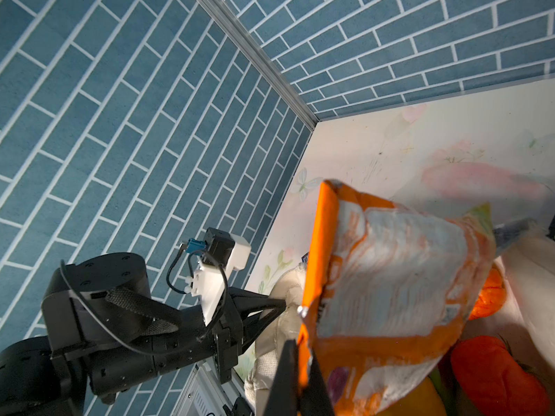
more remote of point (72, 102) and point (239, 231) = point (239, 231)
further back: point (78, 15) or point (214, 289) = point (78, 15)
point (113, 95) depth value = 511 millimeters
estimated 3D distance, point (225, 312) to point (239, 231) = 473 millimeters
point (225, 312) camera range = 250 millimeters
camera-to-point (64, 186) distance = 479 millimeters
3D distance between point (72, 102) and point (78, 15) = 145 millimeters
